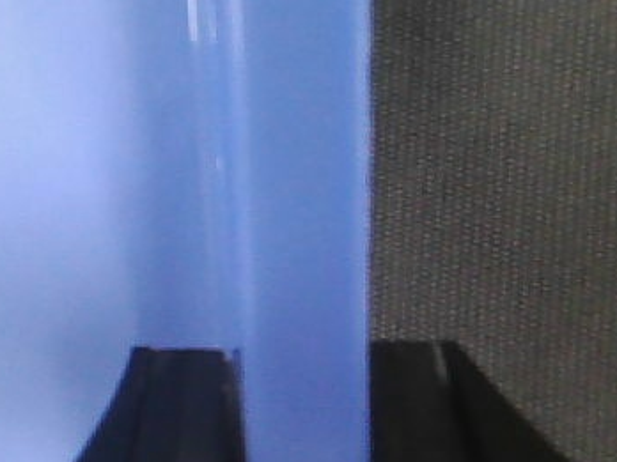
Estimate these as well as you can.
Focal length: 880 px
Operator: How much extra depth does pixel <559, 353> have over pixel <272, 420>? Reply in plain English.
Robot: by 130 mm
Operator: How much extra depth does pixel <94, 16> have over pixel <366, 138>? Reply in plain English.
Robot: by 51 mm
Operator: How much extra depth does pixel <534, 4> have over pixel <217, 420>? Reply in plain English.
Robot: by 120 mm
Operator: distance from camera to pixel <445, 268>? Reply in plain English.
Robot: Close to 213 mm.
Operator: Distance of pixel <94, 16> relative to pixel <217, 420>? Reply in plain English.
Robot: 76 mm or so.
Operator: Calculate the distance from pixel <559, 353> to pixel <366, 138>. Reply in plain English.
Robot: Close to 150 mm.
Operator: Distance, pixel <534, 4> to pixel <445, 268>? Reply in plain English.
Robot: About 68 mm, straight-line.
